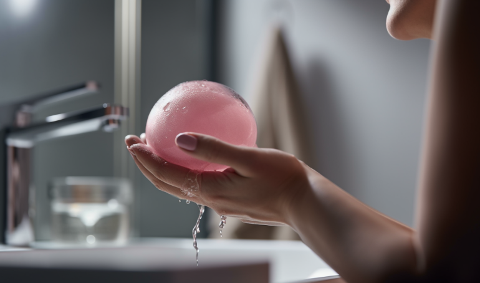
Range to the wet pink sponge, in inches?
22.3 inches.

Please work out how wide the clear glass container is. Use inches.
3.8 inches.

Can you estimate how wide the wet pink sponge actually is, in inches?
3.6 inches.

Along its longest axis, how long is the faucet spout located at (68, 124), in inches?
5.6 inches.

